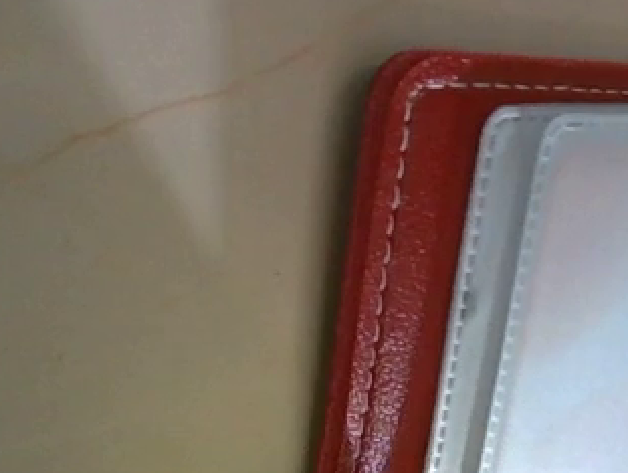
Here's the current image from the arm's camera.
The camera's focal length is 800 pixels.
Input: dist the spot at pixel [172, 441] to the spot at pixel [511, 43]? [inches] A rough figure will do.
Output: ~2 in.
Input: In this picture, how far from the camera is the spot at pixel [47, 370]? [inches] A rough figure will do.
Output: ~3 in.
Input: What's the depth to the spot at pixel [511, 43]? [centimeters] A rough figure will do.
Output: ~9 cm.
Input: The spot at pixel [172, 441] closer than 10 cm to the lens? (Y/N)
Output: Y.
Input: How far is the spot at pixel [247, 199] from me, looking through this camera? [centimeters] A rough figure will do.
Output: ~8 cm.
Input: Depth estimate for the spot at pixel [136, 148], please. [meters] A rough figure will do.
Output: ~0.07 m.
